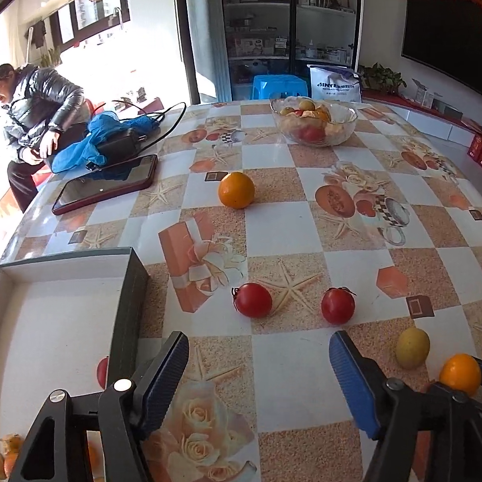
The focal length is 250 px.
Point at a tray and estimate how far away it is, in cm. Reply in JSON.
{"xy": [54, 314], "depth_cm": 16.4}
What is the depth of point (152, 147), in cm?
31.9
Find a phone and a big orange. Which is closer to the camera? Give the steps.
Phone: at (132, 175), depth: about 26.4 cm
Big orange: at (236, 191), depth: about 20.8 cm
Depths: 20.8 < 26.4
Closer: big orange
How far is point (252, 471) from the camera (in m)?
0.109
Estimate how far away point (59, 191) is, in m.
0.276
